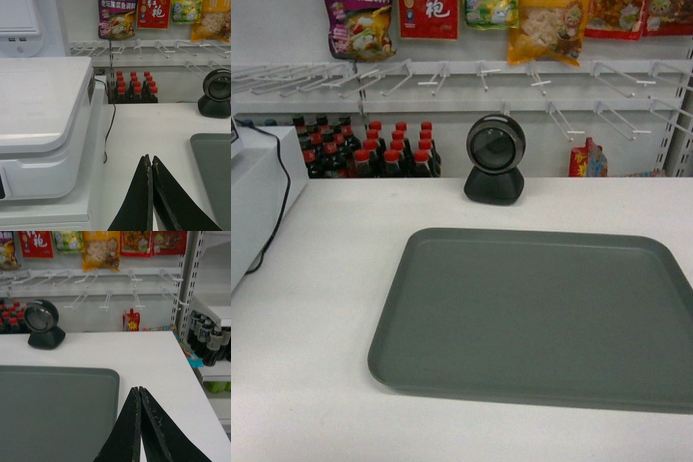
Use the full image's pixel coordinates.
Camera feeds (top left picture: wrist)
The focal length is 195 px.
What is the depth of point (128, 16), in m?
0.850
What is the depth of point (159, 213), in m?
0.083
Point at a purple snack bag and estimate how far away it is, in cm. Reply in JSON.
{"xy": [116, 19], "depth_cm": 86.0}
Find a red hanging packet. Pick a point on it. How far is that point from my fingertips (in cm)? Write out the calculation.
Where the fingertips would meet: at (148, 163), depth ≈ 10.0 cm
Red hanging packet: at (153, 14), depth ≈ 87.2 cm
Ahead = object depth - fingertip depth = 87.2 - 10.0 = 77.2 cm
Right of the fingertips ≈ 8.7 cm
Down from the fingertips ≈ -49.8 cm
Straight-line distance = √(ahead² + right² + down²) = √(77.2² + 8.7² + (-49.8)²) = 92.3 cm
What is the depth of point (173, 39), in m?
0.972
